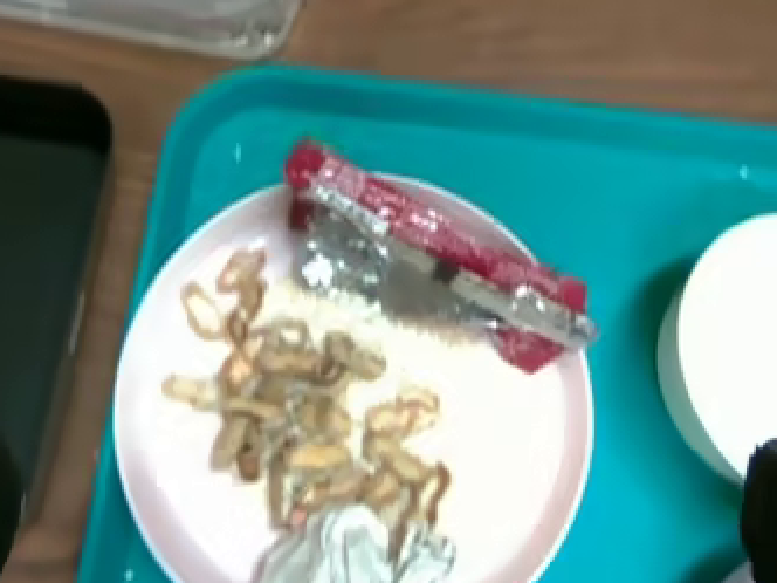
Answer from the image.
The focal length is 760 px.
Euclidean distance to the white plate seen at column 513, row 434 from fingertips ... 23 cm
